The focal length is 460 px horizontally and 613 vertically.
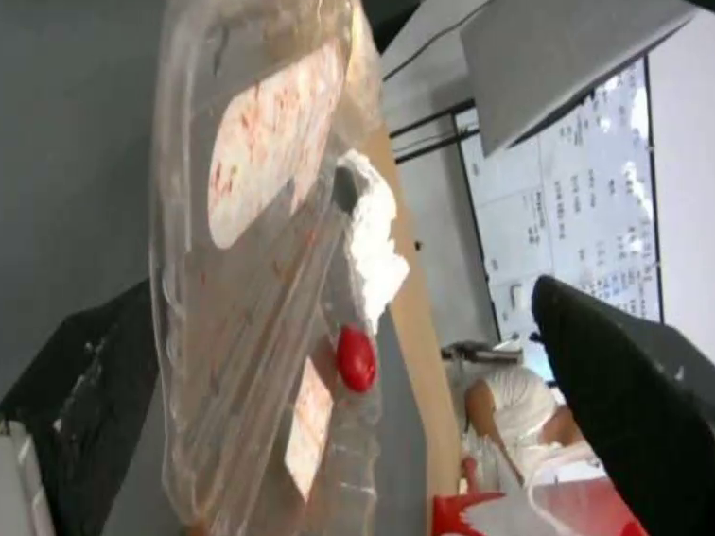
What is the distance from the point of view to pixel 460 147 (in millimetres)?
2935

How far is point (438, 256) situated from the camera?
3440 millimetres

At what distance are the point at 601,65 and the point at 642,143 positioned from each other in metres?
1.465

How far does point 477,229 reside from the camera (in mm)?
3145

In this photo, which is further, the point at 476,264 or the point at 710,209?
the point at 476,264

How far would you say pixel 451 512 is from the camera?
531mm

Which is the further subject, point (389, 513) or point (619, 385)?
point (389, 513)

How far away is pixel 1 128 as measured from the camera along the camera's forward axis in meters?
0.117

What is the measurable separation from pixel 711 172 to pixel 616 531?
3.010 m

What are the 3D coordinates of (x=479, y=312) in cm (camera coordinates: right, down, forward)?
(91.9, 25.5, 356.8)

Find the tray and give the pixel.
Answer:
(263,329)

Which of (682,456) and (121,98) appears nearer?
(682,456)

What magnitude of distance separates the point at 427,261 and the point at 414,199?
1.234 ft

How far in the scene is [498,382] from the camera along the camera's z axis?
219.1cm

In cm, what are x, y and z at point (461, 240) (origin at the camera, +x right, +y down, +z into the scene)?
(73.1, -14.4, 337.1)

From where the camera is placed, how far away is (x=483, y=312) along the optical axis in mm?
3560

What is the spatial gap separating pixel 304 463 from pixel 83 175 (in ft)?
0.467

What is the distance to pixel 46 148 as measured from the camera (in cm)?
12.9
